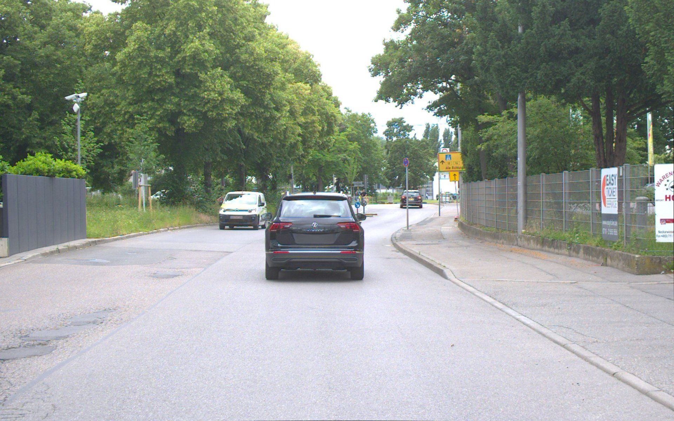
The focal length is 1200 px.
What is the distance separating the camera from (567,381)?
10.1 metres

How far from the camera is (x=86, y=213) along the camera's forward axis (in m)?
36.4

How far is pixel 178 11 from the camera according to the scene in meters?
62.7

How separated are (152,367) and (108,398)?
1.73 metres

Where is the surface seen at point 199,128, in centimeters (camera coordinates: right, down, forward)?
(-676, -385, 6011)

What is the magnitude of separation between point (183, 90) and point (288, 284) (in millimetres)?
40492

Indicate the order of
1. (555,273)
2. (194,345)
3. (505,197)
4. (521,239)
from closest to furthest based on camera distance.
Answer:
(194,345)
(555,273)
(521,239)
(505,197)

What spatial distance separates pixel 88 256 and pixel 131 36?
33.2m

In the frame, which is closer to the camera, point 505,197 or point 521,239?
point 521,239

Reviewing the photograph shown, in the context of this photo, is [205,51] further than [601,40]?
Yes

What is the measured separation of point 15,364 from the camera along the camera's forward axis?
11268 mm

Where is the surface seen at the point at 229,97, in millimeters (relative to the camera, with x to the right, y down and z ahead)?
(-5216, -5332, 59435)

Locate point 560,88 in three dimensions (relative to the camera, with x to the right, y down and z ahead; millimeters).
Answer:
(5161, -2684, 27559)

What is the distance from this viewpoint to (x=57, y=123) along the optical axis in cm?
6276

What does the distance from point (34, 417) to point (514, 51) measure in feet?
75.8

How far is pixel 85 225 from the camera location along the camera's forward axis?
36335mm

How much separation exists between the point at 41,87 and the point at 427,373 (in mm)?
54357

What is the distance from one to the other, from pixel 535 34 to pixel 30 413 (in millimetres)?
23567

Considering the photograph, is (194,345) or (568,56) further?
(568,56)

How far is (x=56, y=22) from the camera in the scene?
6478 centimetres

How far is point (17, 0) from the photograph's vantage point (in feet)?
201

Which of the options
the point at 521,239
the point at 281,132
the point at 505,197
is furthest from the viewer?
the point at 281,132

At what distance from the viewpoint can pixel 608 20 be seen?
27.6 m
